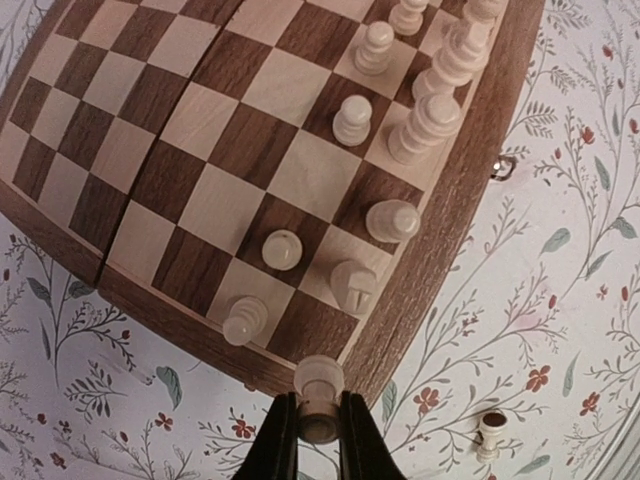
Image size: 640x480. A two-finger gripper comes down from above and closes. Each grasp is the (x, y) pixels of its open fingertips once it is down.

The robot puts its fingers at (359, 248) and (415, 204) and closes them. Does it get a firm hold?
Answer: Yes

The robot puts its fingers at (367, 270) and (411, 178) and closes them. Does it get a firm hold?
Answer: Yes

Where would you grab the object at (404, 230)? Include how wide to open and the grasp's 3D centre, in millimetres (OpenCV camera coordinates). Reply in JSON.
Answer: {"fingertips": [[342, 205], [425, 241]], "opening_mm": 35, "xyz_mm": [26, -4, 129]}

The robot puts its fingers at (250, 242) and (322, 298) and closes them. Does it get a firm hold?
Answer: No

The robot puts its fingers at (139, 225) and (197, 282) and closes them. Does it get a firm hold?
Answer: No

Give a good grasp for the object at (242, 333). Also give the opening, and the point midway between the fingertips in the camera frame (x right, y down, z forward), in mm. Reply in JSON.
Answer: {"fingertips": [[216, 284], [284, 342]], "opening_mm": 36, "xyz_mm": [-28, 32, 135]}

